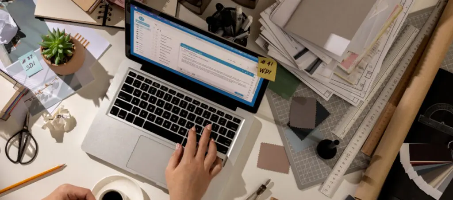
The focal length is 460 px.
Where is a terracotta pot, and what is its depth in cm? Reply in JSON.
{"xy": [71, 62], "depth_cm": 98.8}
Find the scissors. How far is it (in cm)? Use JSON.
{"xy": [22, 143], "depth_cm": 102.3}
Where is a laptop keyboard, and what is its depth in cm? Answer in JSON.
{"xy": [171, 112], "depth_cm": 100.9}
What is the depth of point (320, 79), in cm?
105.0
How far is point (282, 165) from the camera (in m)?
1.06
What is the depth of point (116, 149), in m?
1.01
